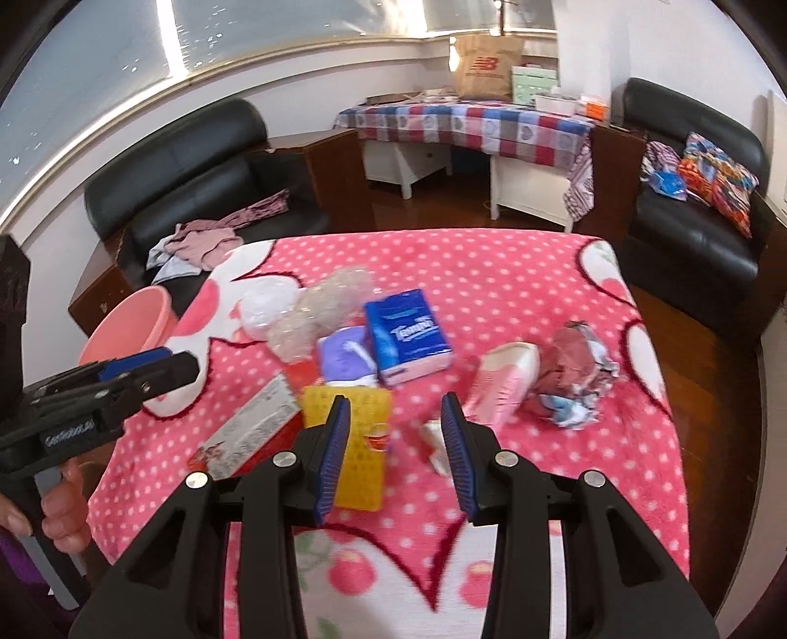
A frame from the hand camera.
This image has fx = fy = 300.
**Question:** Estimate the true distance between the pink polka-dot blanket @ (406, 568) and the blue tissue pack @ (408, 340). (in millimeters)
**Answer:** 158mm

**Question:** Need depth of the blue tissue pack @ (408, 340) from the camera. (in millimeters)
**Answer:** 222mm

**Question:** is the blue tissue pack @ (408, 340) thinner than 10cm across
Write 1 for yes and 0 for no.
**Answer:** 1

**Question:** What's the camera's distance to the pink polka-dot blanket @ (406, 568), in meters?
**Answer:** 0.136m

